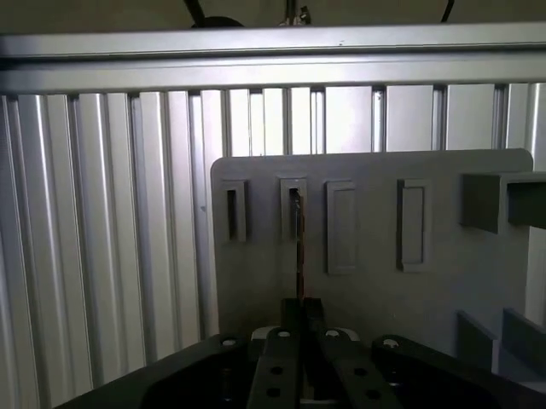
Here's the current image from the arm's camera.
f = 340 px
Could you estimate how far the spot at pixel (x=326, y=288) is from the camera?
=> about 8.8 in
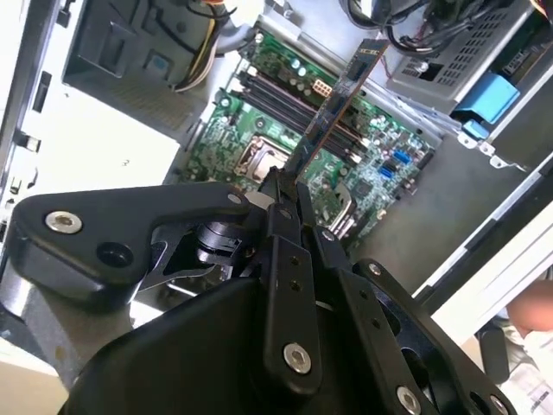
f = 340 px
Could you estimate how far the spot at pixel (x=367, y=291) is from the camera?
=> about 3.6 in
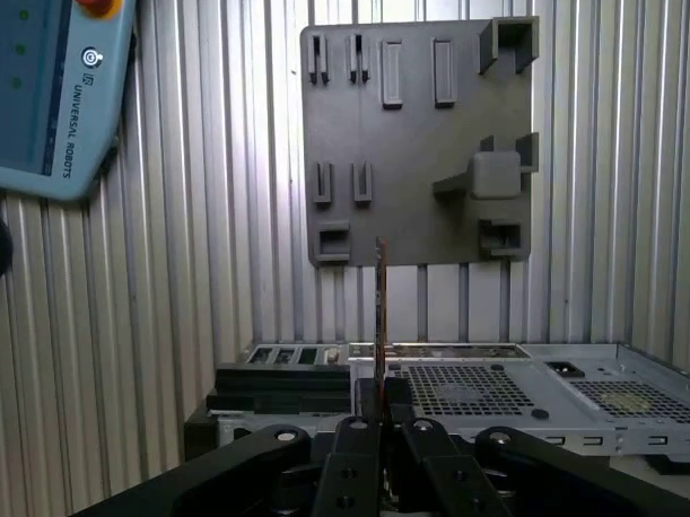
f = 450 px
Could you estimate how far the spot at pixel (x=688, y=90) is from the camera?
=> about 15.9 in
